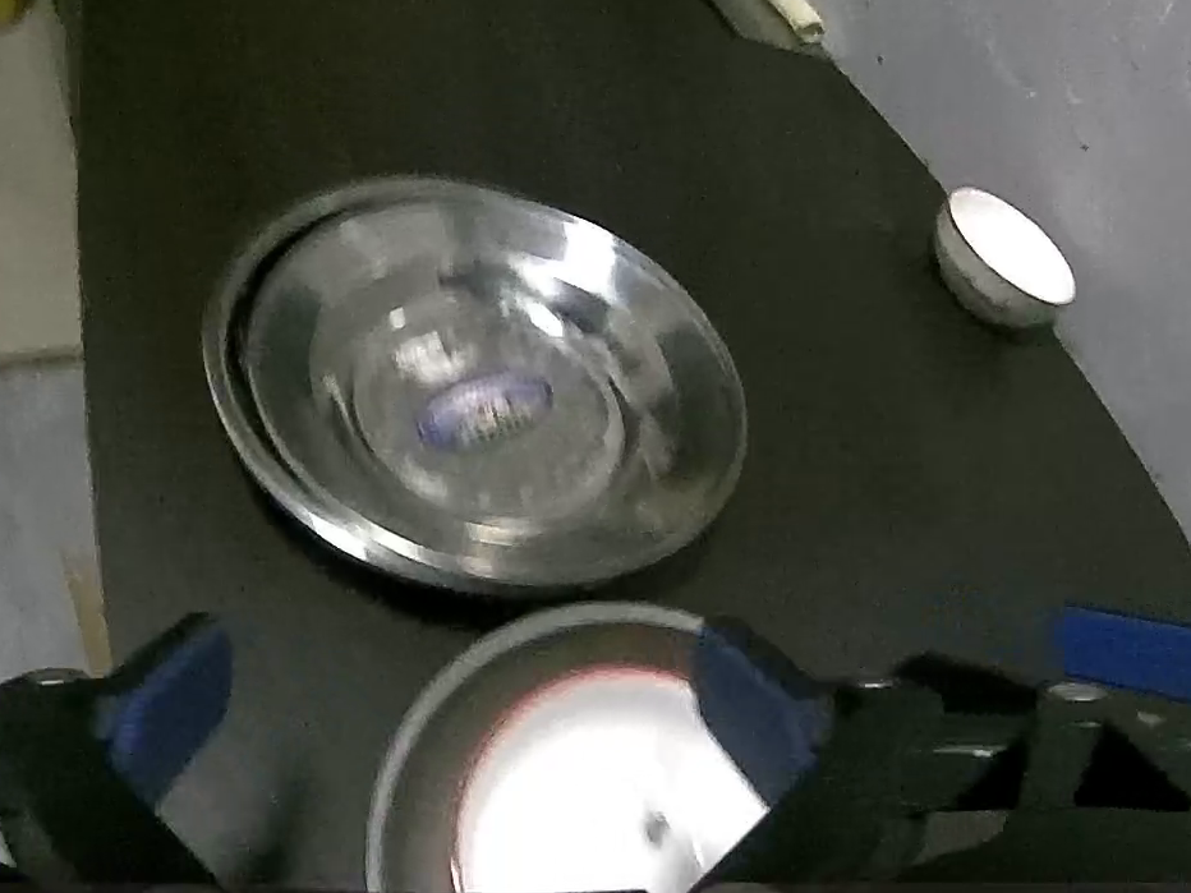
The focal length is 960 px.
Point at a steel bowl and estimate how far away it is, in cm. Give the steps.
Pixel: (468, 385)
Endpoints: (211, 310), (738, 472)
Size in pixels = sqrt((738 - 211)^2 + (472 - 310)^2) = 551 px
True size ≈ 16.6 cm
Distance from the camera = focal length * true size / size in pixels = 960 * 16.6 / 551 = 28.9 cm
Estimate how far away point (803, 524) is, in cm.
32.2
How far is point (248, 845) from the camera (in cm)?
21.2
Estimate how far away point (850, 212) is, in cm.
46.7
